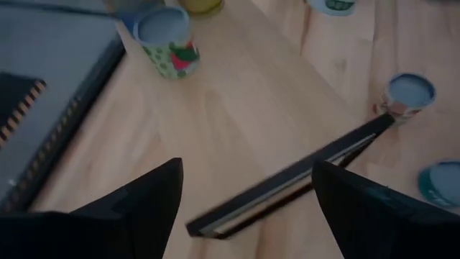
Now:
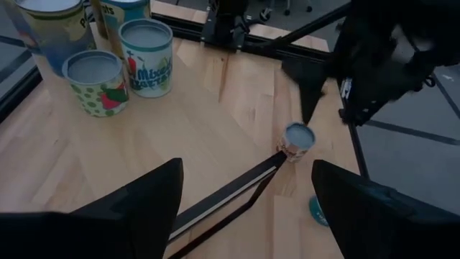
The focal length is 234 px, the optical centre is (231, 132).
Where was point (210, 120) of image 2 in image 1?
[291, 76]
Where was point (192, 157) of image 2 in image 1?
[267, 122]
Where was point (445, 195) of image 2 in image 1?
out of view
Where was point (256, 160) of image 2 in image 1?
[351, 126]
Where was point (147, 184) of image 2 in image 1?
on the gripper
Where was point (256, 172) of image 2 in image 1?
[353, 143]
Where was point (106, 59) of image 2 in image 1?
[174, 14]
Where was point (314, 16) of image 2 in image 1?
out of view
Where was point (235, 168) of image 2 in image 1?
[322, 135]
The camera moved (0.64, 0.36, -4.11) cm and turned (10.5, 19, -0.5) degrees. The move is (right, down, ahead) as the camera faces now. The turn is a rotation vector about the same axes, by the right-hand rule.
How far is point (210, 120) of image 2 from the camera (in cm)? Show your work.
In image 1: (291, 76)
Lens distortion: small
With the camera's turn undone = (291, 76) rotated by (-10.5, -19, 0.5) degrees = (212, 121)
Disparity in x = 212 - 210 = 2 px, too small to triangulate
Estimated depth ≈ 32.6 cm
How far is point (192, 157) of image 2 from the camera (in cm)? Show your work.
In image 1: (267, 122)
Lens distortion: small
With the camera's turn undone = (267, 122) rotated by (-10.5, -19, 0.5) degrees = (188, 166)
Disparity in y = 166 - 157 = 9 px, too small to triangulate
Estimated depth ≈ 28.4 cm
